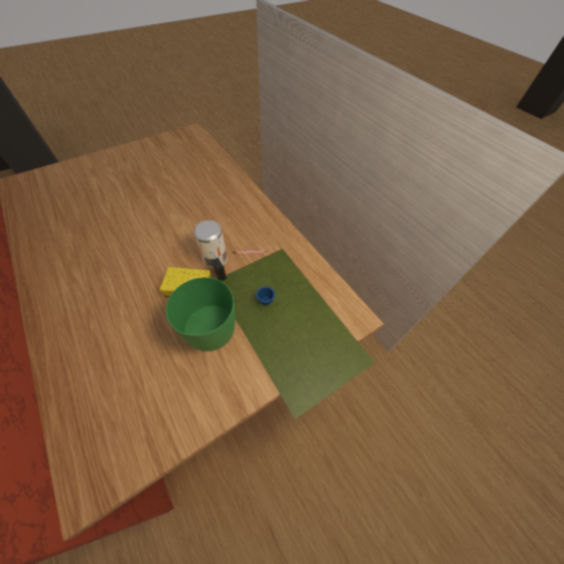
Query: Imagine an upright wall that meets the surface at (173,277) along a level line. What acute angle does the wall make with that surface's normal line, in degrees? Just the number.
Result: 0
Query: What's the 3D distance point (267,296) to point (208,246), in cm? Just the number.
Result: 19.1
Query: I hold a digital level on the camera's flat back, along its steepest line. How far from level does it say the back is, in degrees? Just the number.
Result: 34
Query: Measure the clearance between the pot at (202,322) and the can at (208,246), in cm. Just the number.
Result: 10.7
